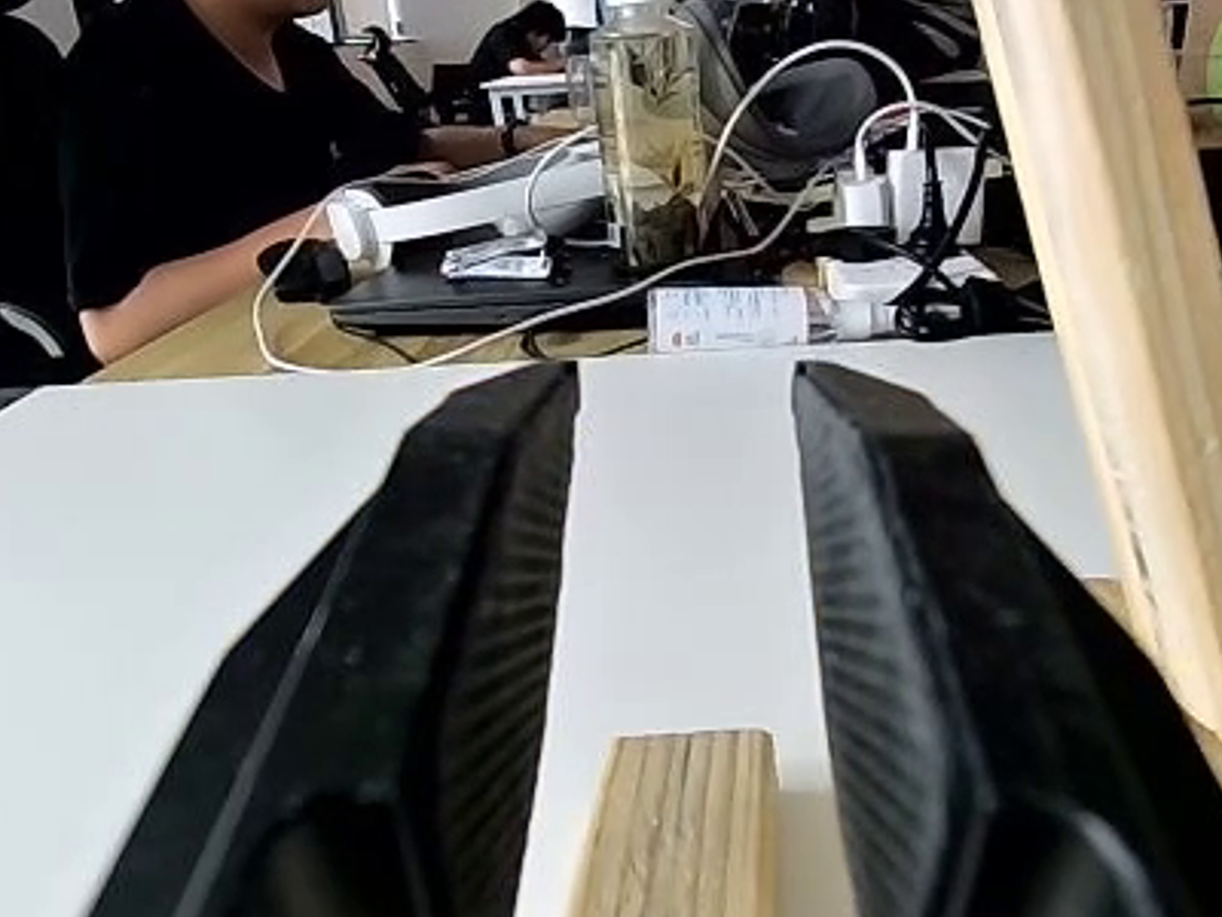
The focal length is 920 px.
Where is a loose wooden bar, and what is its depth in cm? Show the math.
Pixel: (664, 903)
Opposite edges: (566, 900), (774, 900)
Span in pixels = 774 − 566 = 208 px
Actual span ≈ 3.8 cm
Distance from the camera = focal length × actual span ÷ span in pixels = 920 × 3.8 ÷ 208 = 16.8 cm
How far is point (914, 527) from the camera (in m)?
0.066
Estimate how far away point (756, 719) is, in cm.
23.9
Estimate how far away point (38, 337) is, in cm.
101.8
